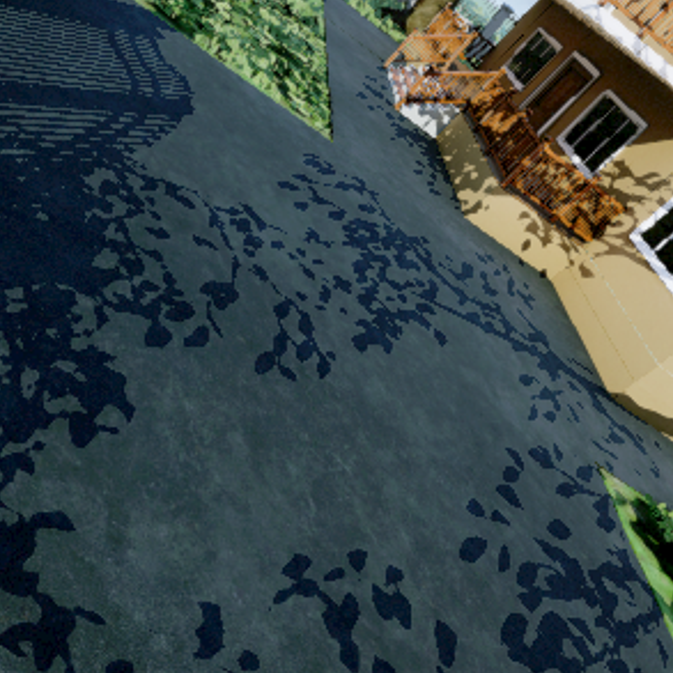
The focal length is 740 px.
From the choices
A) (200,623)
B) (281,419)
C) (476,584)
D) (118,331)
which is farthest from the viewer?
(476,584)

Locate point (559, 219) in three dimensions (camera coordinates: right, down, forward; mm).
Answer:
(3714, -2110, 13004)

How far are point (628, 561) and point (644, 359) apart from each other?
3.84 meters

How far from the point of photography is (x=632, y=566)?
8.18 m

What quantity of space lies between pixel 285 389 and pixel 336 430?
516mm

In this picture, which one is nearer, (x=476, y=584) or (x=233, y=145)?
(x=476, y=584)

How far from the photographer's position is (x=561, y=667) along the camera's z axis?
246 inches

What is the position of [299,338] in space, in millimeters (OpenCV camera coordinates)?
(-358, -29, 6658)

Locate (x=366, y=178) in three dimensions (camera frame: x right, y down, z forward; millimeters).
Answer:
(415, -2407, 10850)

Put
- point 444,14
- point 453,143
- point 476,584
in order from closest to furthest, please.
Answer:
point 476,584, point 453,143, point 444,14

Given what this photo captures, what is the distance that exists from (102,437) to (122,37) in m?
5.93

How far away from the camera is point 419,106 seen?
15.3m

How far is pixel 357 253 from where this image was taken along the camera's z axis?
8.75 m

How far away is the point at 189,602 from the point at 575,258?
10.8 meters

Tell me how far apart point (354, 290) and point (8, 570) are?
508cm

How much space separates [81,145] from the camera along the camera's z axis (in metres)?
6.21

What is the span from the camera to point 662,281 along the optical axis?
1158cm

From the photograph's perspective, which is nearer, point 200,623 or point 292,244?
point 200,623

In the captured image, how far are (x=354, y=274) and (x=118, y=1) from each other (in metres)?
4.98

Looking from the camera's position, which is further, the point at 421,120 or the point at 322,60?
the point at 421,120

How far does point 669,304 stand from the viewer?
37.0ft

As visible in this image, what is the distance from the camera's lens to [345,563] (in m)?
5.26

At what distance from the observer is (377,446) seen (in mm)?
6418
